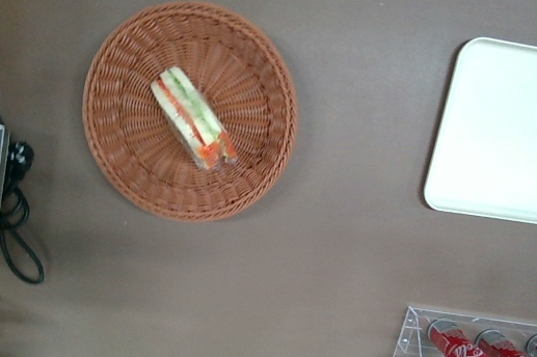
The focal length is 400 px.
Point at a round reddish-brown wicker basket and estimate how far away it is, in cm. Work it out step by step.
Location: (127, 149)
Opposite edges: (190, 2), (190, 220)
Apparent size = 220 − 2 = 218 px
Actual size ≈ 29.1 cm
Distance = focal length × actual size / apparent size = 400 × 29.1 / 218 = 53.4 cm
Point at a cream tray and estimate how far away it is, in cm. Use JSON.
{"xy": [516, 135], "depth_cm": 62.5}
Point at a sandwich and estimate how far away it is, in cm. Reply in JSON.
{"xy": [193, 117], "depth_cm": 54.2}
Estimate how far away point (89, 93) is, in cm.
53.1
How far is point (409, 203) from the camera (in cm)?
64.8
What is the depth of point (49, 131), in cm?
59.2
